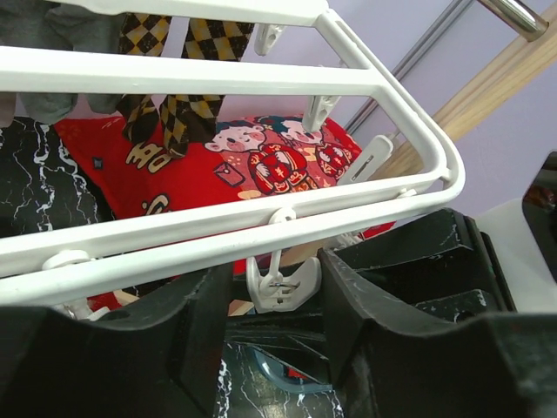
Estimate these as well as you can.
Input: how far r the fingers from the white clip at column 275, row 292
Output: 19 millimeters
